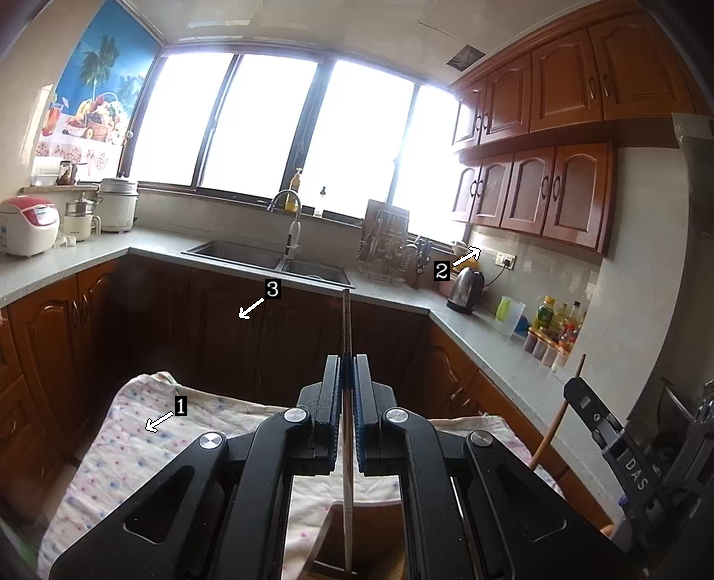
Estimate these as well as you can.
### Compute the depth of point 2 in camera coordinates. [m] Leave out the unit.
1.783

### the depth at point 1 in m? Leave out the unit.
0.305

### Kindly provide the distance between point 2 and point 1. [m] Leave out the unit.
2.007

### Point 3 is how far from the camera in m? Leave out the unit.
1.128

